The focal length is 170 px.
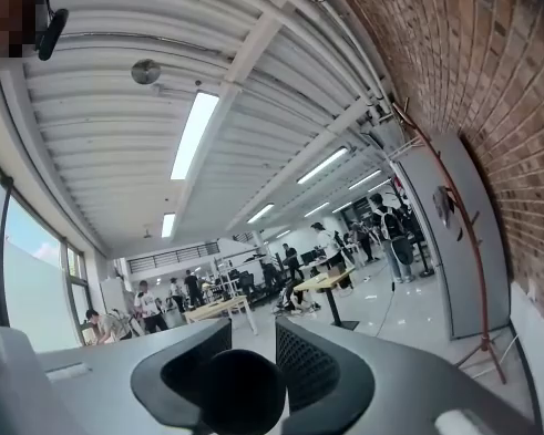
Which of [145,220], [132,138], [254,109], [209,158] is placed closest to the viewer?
[132,138]

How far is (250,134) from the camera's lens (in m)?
2.270

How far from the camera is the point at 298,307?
2.900m

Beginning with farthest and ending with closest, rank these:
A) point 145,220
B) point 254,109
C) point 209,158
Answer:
1. point 145,220
2. point 209,158
3. point 254,109

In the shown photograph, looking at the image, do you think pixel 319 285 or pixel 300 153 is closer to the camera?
pixel 319 285

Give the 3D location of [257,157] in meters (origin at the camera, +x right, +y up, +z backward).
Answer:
(-0.237, 1.043, -2.852)

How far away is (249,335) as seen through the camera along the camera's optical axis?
2533 mm

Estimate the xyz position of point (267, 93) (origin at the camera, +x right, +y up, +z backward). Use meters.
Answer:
(-0.022, 1.443, -1.744)

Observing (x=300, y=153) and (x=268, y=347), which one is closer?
(x=268, y=347)

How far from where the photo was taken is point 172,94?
4.137 feet

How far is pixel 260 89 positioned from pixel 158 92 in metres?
1.051

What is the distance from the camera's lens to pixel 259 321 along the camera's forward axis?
10.380 ft

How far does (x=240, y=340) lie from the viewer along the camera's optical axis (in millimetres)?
2437

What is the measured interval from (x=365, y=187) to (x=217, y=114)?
14.867ft

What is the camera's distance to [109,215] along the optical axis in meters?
2.223

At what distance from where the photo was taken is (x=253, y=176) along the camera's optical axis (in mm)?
3370

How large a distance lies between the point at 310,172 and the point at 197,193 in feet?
7.514

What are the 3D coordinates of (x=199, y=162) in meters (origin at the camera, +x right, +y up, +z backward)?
(-0.933, 0.750, -2.056)

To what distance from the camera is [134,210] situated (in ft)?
8.317

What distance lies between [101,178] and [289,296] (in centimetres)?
361.2

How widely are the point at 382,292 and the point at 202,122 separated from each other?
3349 millimetres

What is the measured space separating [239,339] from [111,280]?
2887mm
